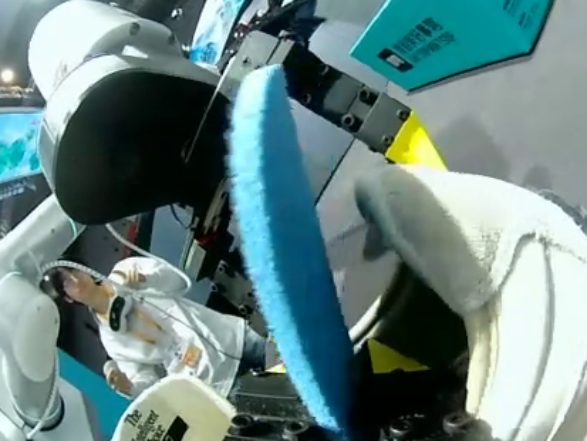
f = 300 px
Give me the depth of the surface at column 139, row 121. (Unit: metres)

0.102 m.

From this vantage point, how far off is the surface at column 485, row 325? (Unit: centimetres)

6.1 cm.

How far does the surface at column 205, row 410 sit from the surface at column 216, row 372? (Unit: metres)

1.161 m.

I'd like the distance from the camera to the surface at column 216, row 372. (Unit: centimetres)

110.8 cm.

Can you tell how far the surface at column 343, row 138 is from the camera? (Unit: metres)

2.513 m.

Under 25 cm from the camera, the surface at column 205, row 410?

Yes.

